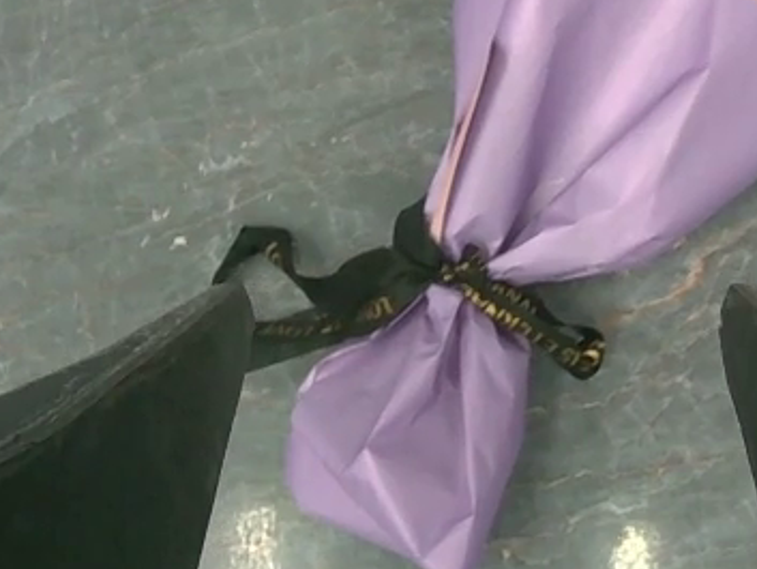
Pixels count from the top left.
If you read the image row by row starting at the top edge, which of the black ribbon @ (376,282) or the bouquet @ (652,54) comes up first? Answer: the bouquet
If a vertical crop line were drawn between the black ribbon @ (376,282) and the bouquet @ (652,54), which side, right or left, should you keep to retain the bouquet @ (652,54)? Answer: right
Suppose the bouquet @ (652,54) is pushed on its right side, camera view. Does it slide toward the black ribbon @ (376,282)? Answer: yes
